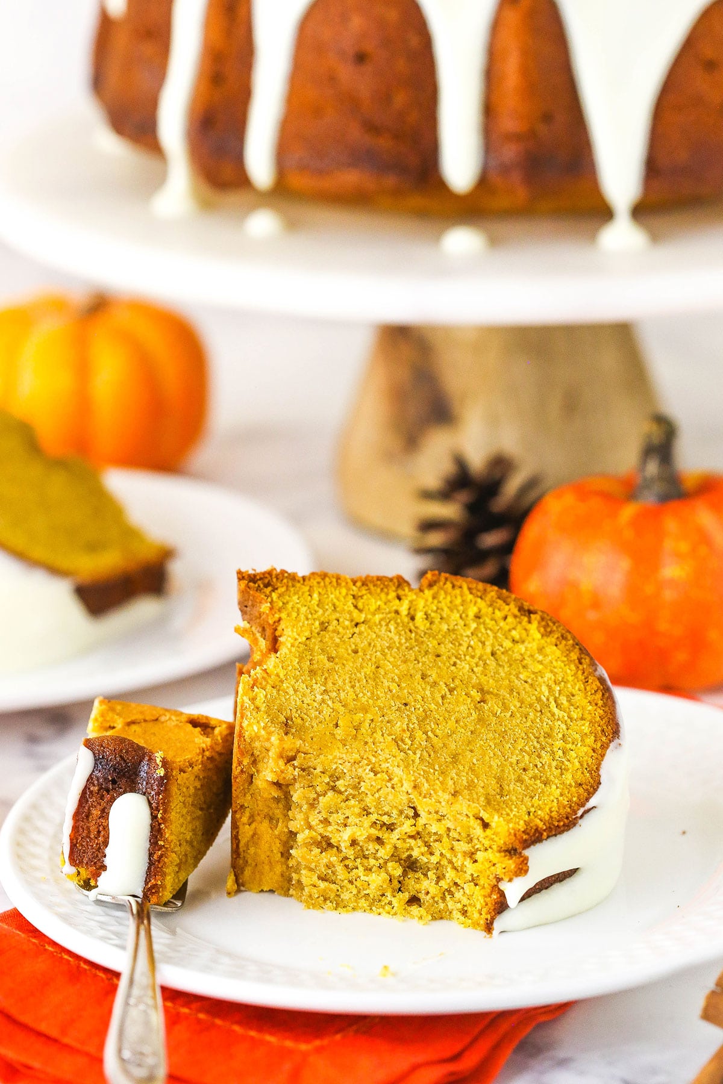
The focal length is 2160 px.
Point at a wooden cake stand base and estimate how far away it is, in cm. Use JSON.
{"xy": [489, 411], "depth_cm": 74.2}
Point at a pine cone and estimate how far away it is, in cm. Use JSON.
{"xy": [477, 520], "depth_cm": 69.1}
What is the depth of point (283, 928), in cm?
49.9
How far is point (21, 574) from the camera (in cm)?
63.5
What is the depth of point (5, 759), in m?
0.613
